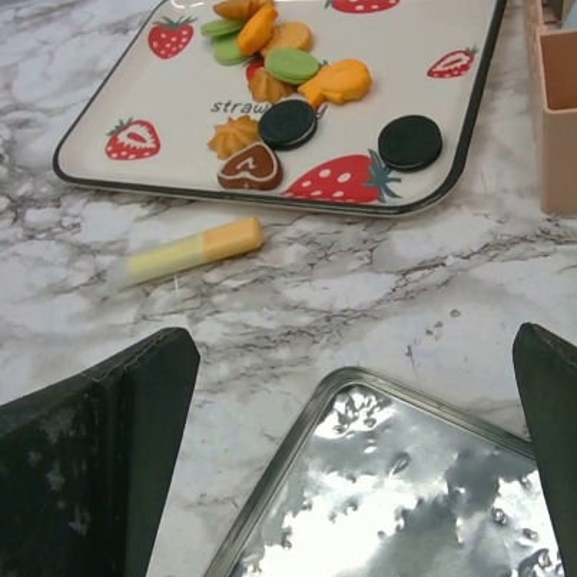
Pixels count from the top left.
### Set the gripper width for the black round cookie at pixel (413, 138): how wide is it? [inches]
1.8 in

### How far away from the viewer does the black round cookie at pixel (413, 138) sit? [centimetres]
39.5 cm

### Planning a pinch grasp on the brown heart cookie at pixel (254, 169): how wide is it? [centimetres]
4.6 cm

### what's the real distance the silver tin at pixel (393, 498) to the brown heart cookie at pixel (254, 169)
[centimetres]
25.1 cm

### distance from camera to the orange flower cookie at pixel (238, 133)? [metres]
0.442 m

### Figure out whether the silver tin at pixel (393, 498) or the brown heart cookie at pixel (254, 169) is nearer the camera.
The silver tin

